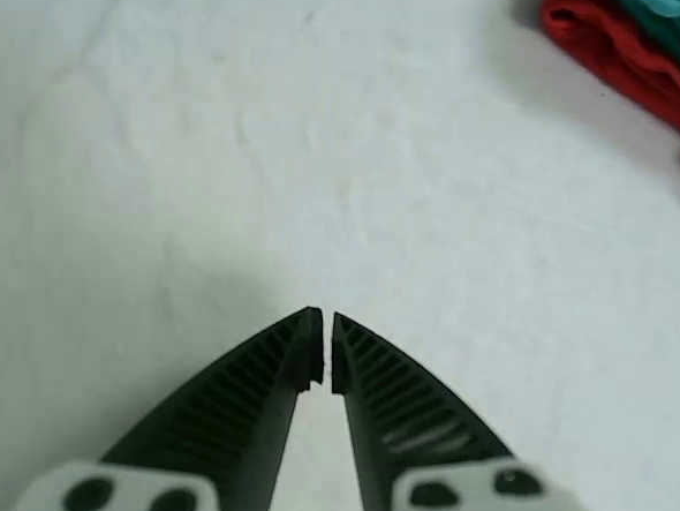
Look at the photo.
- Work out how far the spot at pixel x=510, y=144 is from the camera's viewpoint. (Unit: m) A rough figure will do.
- about 0.19m
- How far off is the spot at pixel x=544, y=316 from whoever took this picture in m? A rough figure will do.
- about 0.17m
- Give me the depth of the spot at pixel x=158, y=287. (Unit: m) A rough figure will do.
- about 0.15m
